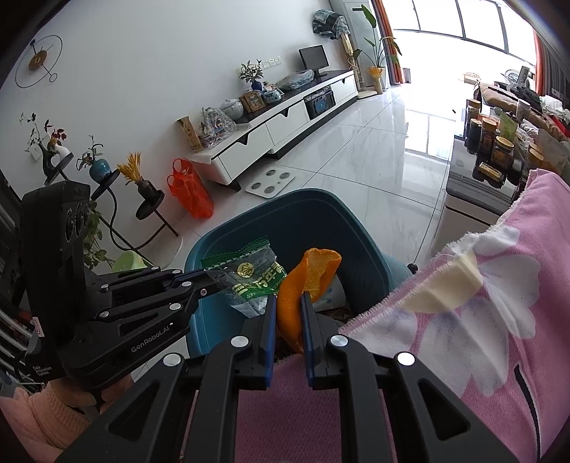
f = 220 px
### Estimate how far from the lens the orange peel at (310,270) is.
0.4 feet.

### Where along the depth axis is the surface at (424,82), counting from the camera?
7.2 feet.

### depth of the surface at (196,160)
4.4 feet.

### Say the depth of the surface at (137,148).
3.6 feet.

### Estimate depth: the surface at (224,175).
4.5 feet.

### What's the z-distance of the surface at (135,243) from the camera?
4.4 feet.

### What distance separates the surface at (194,68) from the camera?
3.6 feet.

